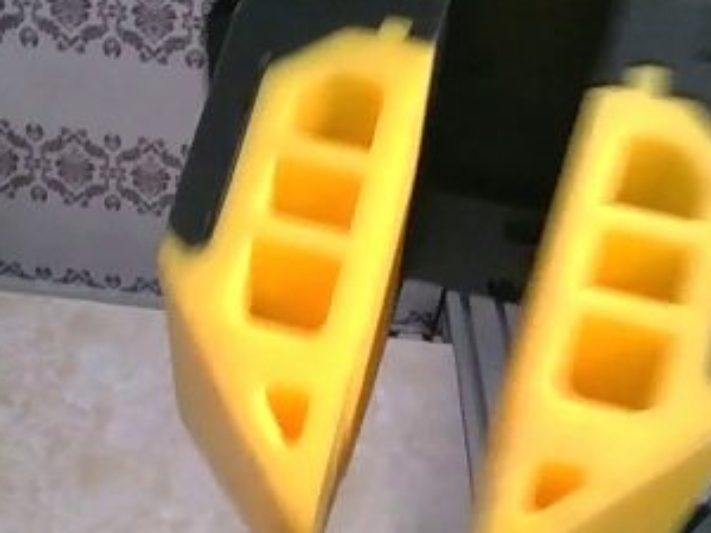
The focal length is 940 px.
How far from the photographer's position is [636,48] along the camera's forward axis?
0.391 feet

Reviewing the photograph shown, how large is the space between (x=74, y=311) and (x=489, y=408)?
0.324 metres

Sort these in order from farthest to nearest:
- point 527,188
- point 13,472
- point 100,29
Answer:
point 100,29
point 13,472
point 527,188

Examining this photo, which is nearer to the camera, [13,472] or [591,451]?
[591,451]

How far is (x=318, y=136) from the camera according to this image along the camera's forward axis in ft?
0.401

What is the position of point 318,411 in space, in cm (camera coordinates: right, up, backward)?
(-0.4, -1.6, -10.0)

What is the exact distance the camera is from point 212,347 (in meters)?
0.104

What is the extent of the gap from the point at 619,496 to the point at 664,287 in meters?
0.027

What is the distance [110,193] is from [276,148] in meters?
0.668

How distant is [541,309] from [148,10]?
2.014ft

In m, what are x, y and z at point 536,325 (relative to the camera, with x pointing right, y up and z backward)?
(0.020, -0.007, -0.103)

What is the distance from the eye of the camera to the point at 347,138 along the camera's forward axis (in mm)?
123

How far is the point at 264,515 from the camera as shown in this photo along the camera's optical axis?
102mm

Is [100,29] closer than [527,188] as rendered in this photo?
No

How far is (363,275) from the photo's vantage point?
0.350 ft

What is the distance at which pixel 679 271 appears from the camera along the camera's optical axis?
0.108m

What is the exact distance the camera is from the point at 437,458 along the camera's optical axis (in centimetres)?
64.5

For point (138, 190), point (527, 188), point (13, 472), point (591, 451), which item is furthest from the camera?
point (138, 190)

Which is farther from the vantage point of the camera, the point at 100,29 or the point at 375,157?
the point at 100,29

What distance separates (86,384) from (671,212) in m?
0.587

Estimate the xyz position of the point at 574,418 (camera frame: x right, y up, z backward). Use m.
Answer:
(0.023, -0.016, -0.098)

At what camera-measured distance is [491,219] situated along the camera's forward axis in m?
0.160

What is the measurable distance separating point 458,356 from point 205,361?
64.4cm
